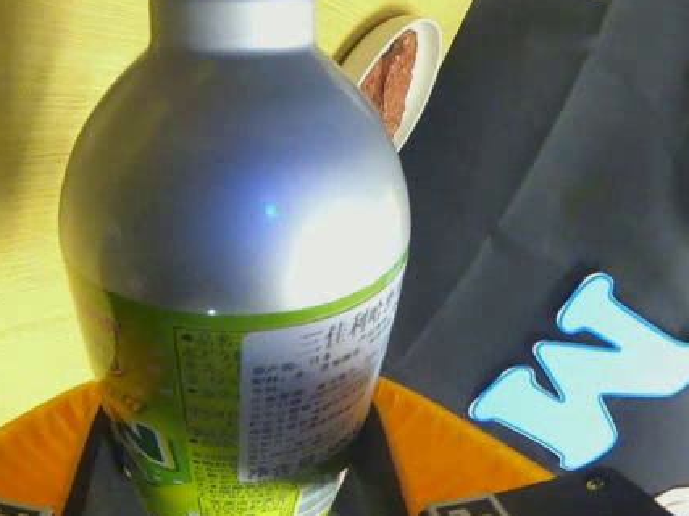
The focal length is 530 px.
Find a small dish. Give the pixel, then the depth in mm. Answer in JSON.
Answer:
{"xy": [394, 73], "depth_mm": 477}

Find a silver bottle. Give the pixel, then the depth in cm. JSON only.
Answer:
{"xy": [233, 215], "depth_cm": 7.1}

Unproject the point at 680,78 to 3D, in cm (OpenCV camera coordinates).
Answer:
(49.8, -25.5, 60.4)

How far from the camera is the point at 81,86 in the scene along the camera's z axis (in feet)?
0.76

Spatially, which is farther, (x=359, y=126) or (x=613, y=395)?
(x=613, y=395)

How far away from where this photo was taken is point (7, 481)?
3.32 inches

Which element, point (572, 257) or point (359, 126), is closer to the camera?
point (359, 126)

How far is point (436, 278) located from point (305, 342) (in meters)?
0.73

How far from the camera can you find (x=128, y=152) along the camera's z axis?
72mm

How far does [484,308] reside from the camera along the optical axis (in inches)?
31.11

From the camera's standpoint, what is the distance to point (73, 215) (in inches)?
3.05

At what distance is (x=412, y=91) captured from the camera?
0.54 meters

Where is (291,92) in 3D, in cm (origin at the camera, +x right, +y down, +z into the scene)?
(-0.8, -2.8, 7.5)

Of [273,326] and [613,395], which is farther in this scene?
[613,395]

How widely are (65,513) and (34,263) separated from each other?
0.25 m

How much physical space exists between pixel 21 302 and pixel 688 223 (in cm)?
80.0

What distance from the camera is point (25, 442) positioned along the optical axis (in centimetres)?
10.0

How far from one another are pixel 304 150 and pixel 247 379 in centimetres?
4.4

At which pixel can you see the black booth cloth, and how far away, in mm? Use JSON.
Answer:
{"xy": [644, 102], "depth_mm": 634}

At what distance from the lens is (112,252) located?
0.07 meters
